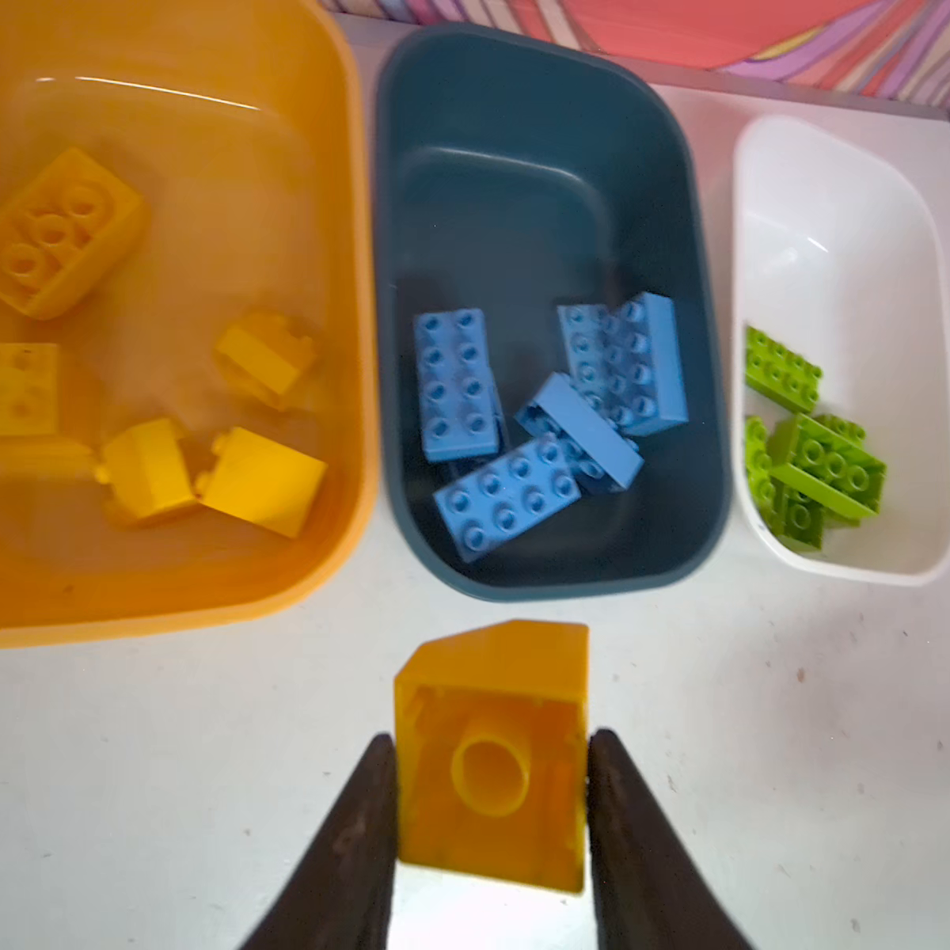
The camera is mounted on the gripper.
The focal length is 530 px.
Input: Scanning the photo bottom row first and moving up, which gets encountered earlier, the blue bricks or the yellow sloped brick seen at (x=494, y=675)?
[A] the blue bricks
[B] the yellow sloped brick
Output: B
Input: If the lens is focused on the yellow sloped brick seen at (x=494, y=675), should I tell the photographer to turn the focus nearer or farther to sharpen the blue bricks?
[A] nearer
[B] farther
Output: B
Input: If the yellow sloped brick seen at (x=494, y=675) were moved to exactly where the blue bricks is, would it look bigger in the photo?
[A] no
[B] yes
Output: A
